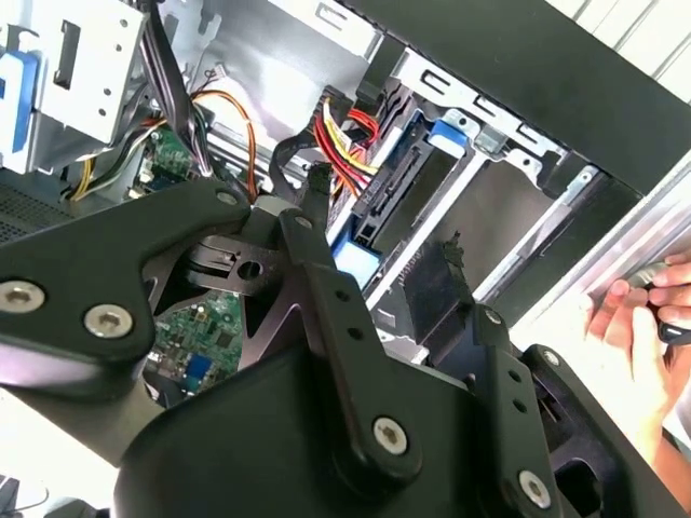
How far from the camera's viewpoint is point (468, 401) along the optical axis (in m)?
0.087

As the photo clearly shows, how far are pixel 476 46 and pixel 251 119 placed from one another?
9.04 inches

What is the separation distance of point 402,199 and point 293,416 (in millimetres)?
159

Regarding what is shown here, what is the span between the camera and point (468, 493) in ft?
0.224

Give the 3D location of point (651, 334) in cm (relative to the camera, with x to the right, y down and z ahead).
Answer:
(25.9, 6.5, 35.6)

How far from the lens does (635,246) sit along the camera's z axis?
15.24 inches

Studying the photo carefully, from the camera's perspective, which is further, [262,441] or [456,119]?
[456,119]

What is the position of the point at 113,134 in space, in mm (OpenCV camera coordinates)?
(-107, -57, 198)

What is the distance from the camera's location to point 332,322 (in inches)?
3.08

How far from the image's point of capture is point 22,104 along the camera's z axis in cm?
18.3

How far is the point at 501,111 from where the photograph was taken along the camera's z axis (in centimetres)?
17.3

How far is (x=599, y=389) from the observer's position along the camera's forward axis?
423 mm

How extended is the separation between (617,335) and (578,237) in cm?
24.6

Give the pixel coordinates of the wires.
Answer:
[337,142]

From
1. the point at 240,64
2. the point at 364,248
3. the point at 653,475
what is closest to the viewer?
the point at 653,475

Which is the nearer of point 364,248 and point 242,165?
point 364,248

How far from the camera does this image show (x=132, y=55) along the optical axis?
0.583 ft
